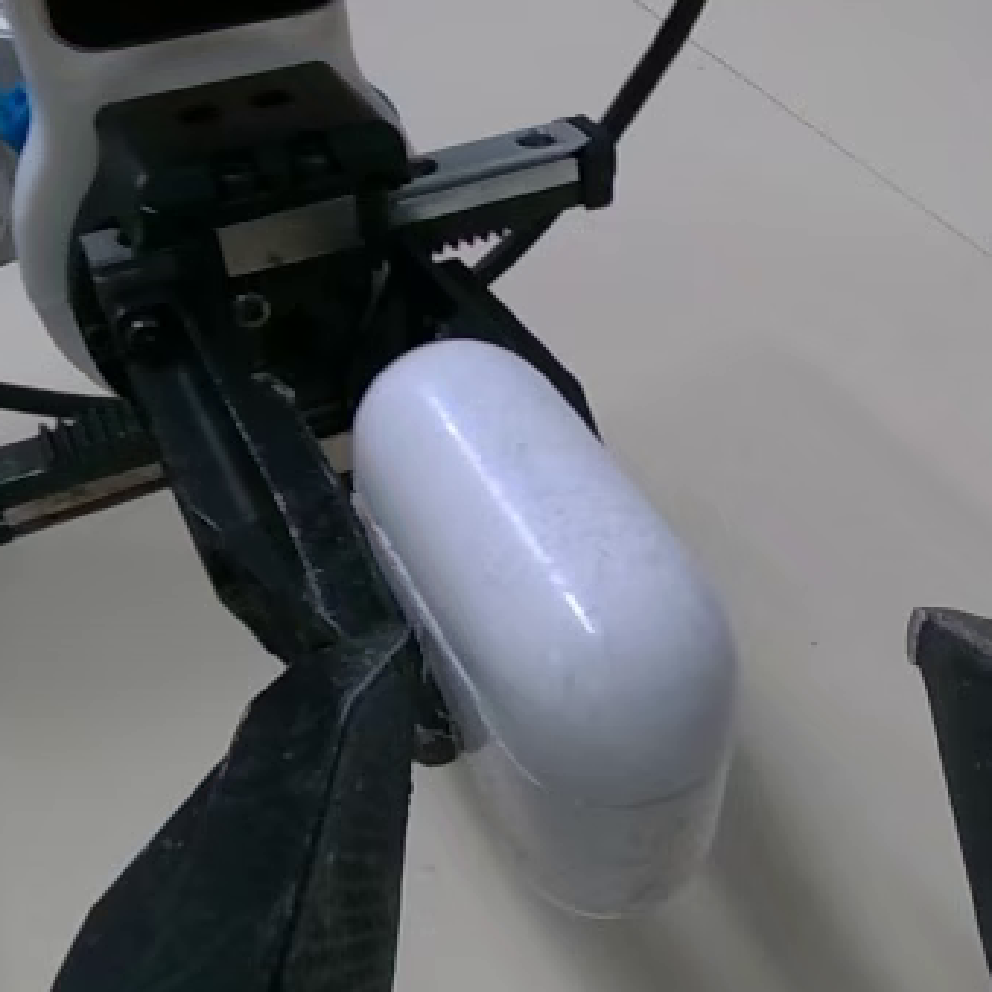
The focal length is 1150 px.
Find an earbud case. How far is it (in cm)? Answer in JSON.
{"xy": [549, 608], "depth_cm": 8.6}
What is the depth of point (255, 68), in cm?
16.0
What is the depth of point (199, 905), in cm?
6.4
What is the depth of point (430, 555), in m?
0.097
